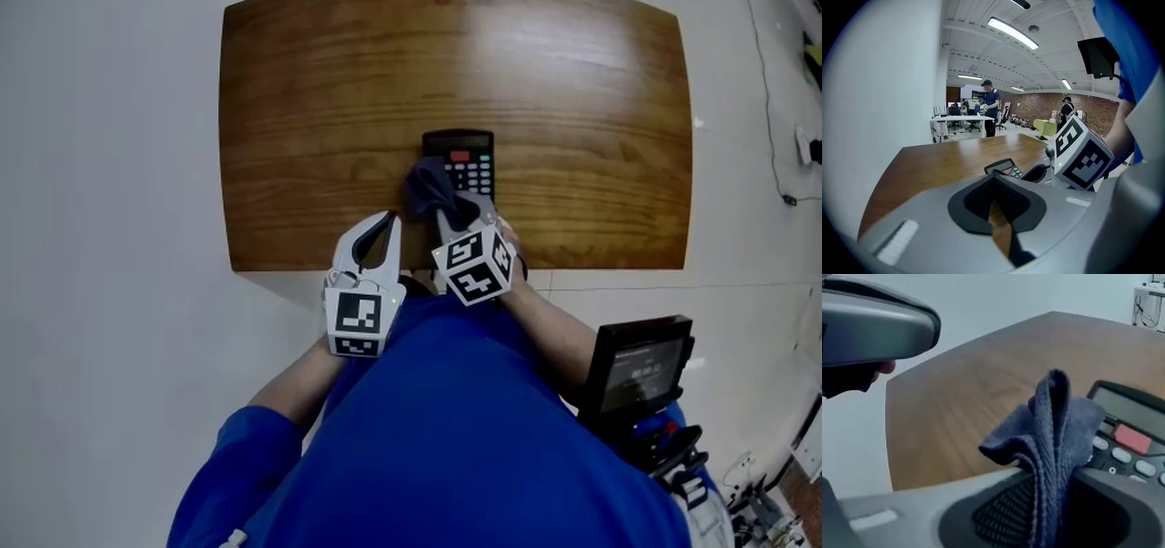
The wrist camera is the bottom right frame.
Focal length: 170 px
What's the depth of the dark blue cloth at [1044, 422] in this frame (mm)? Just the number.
95
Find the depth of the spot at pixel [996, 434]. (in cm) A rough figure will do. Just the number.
13
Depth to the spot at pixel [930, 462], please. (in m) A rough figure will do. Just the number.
0.21
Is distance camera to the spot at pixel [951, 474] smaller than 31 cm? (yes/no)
Yes
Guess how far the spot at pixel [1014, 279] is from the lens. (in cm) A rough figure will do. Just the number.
44
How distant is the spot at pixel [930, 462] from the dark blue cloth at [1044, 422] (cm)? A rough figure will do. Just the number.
17
